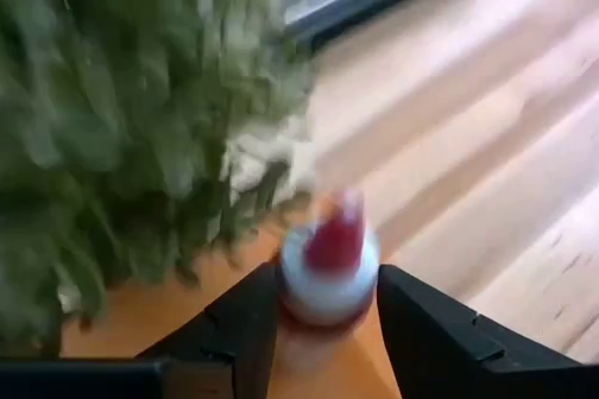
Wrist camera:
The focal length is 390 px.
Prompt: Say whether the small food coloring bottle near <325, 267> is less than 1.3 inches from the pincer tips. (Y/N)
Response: Y

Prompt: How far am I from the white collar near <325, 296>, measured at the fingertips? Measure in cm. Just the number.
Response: 1.1

